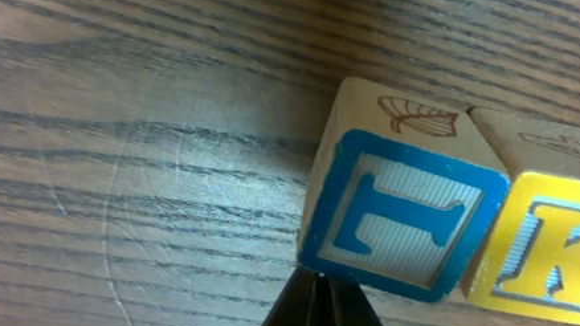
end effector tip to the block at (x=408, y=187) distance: 3.8 centimetres
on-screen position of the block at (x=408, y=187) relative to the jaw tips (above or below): above
